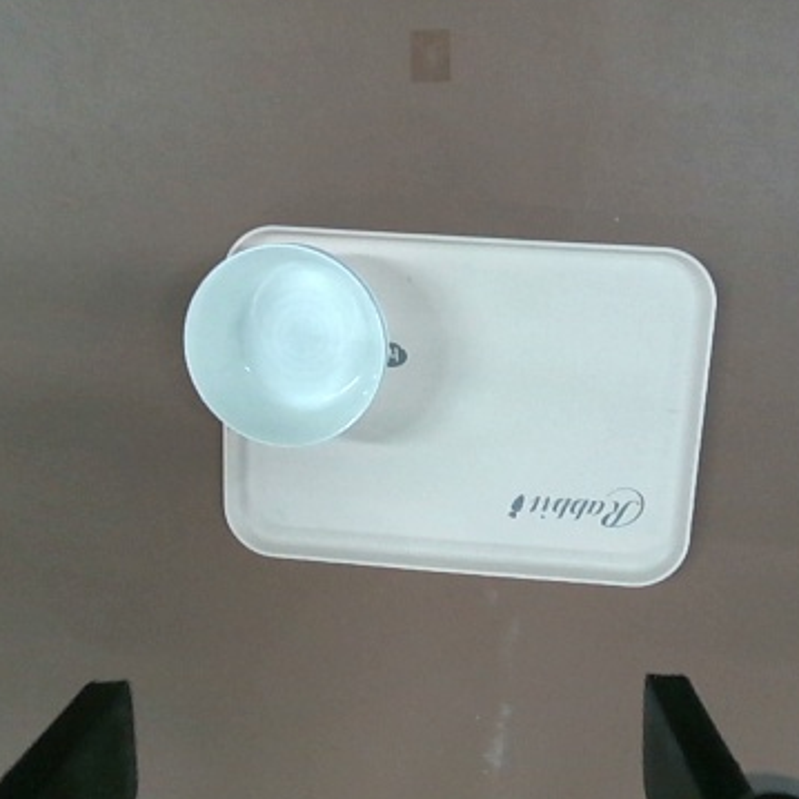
Question: What depth does the camera see the white bowl @ <285, 326> at? Give it in cm. Just the number.
Answer: 53.8

Question: width of the white bowl @ <285, 326>? Give it in cm. Just the number.
Answer: 12.1

